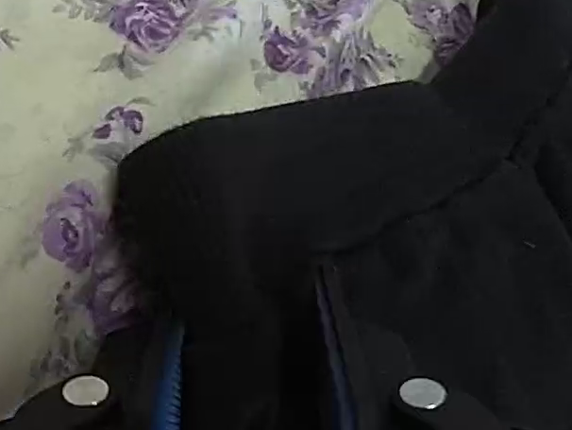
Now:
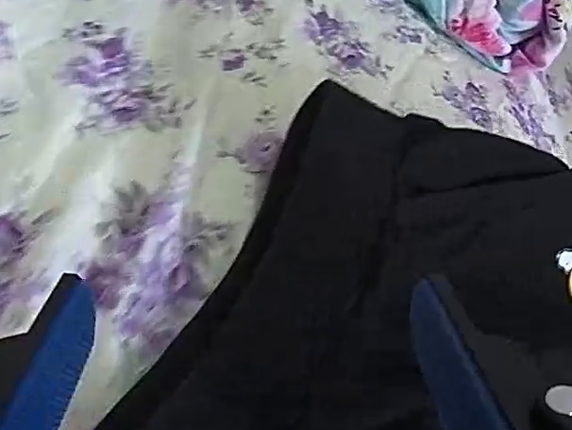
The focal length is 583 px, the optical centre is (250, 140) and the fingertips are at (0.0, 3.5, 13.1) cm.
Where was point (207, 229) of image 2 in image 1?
[377, 52]
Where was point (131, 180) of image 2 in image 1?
out of view
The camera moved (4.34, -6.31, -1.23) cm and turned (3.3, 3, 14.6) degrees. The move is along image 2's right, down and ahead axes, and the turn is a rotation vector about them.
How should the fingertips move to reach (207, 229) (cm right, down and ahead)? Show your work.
Same point in image 1: (377, 52)
Lens distortion: small
With the camera's turn undone = (377, 52) rotated by (-3.3, -3, -14.6) degrees = (323, 62)
Parallax in y = 62 - 229 = -167 px
Pixels from centre = 62 - 140 = -78 px
Depth = (focal length * move down - pixels from centre * move ahead) / parallax = (583 * (-6.31) - (-78) * (-1.23)) / (-167) = (-3678.73 - 95.94) / (-167) = -3774.67 / (-167) = 22.6 cm
Right of the camera = (x - centre x) * depth / focal length = (207 - 250) * 22.6 / 583 = -1.7 cm
Down from the camera = (y - centre y) * depth / focal length = (229 - 140) * 22.6 / 583 = 3.5 cm
From the fingertips = (right, down, depth) - fingertips = (-1.7, 3.5, 22.6) - (0.0, 3.5, 13.1) = (-1.7, 0.0, 9.5) cm
If I closed now, would that point be between the fingertips? no
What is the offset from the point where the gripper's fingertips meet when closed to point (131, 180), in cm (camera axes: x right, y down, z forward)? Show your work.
Same point in image 1: out of view, so can't triangulate
Estimated depth: about 21.3 cm
Right of the camera = (x - centre x) * depth / focal length = (131 - 250) * 21.3 / 583 = -4.3 cm
Down from the camera = (y - centre y) * depth / focal length = (180 - 140) * 21.3 / 583 = 1.5 cm
From the fingertips = (right, down, depth) - fingertips = (-4.3, 1.5, 21.3) - (0.0, 3.5, 13.1) = (-4.3, -2.0, 8.2) cm
If I closed now, would that point be between the fingertips? no
